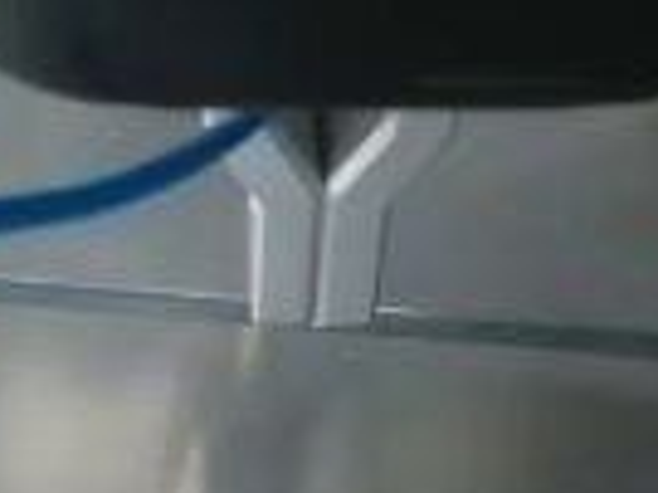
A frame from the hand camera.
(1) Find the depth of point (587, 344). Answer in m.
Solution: about 0.18 m
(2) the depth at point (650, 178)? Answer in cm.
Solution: about 21 cm
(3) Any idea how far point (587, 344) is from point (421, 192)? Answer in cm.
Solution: about 3 cm
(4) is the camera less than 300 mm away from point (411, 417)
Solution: yes
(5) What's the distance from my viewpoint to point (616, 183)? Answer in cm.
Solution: about 21 cm
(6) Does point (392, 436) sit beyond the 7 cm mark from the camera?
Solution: yes
